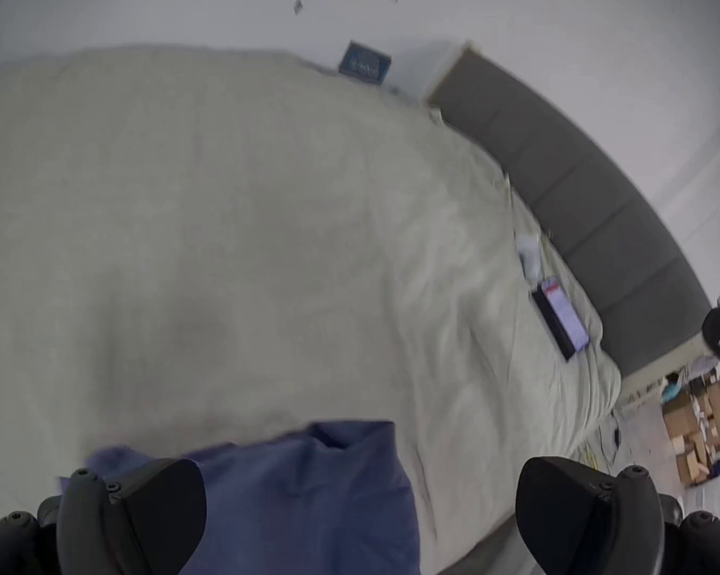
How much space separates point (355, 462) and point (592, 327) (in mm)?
622

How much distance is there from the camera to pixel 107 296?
197 millimetres

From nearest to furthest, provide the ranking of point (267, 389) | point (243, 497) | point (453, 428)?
point (243, 497) < point (267, 389) < point (453, 428)

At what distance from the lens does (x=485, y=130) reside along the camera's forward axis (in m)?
0.826

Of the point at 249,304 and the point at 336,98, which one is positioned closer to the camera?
the point at 249,304

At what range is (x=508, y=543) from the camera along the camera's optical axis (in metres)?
0.278

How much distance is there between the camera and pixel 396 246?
40.3cm

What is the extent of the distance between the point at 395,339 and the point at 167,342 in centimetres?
22.2

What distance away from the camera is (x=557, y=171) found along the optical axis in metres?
0.645

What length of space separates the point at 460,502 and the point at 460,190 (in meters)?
0.577

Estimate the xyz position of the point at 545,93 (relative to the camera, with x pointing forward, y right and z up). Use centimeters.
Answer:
(112.2, 90.9, 99.5)

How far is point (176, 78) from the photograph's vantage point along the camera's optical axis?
431 mm

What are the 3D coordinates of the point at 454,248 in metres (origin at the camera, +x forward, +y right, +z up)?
(0.471, 0.151, 0.064)

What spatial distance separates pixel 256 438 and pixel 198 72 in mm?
693

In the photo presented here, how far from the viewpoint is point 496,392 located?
1.139ft

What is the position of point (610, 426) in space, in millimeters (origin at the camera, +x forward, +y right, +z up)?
(1398, 1673, -881)

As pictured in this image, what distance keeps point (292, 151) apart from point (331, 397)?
356 mm

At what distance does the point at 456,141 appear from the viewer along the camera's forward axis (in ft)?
2.633

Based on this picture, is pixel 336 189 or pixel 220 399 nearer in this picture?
pixel 220 399

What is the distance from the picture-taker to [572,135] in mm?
603

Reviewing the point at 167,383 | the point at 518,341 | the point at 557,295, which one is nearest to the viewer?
the point at 167,383

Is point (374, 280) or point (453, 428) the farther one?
point (374, 280)

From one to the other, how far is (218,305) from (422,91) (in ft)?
4.108
